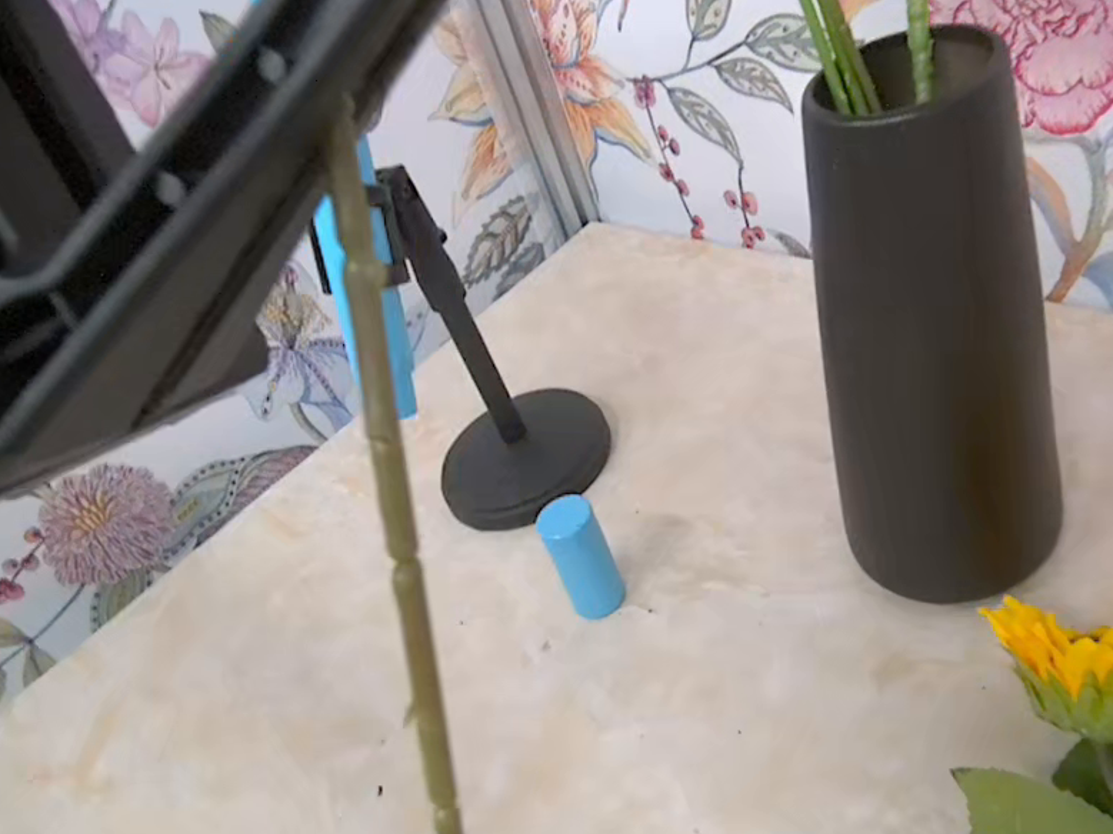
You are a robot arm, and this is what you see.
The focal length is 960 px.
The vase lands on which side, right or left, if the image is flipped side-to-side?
left
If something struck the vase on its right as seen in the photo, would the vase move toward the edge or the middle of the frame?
the middle
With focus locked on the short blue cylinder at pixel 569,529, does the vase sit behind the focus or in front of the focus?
in front of the focus
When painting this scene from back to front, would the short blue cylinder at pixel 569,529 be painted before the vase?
yes
